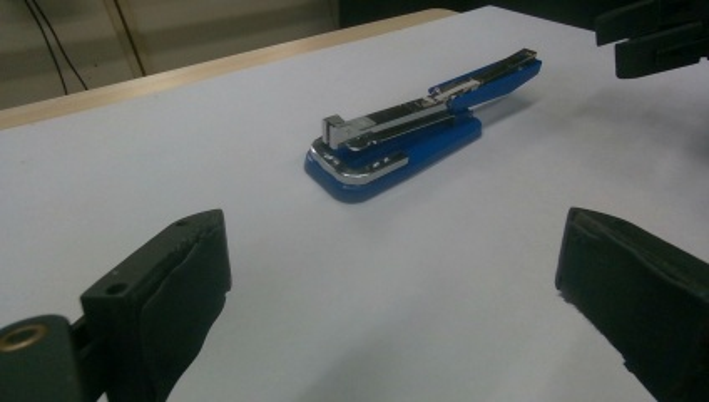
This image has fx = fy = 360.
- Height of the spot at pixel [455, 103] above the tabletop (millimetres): 27
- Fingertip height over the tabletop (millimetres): 67
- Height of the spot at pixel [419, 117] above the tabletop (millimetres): 25
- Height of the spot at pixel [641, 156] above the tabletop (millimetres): 0
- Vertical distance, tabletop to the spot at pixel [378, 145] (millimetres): 21
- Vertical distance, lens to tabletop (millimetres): 149
